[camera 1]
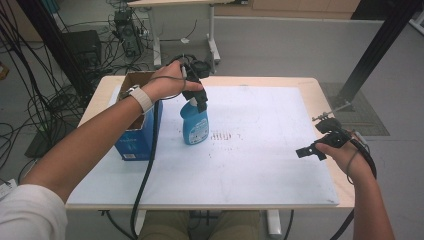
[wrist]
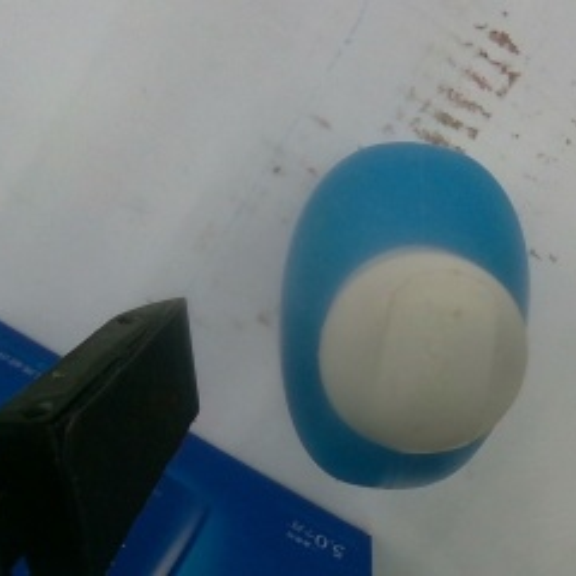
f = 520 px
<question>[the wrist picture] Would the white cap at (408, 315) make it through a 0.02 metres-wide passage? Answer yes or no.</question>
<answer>No.</answer>
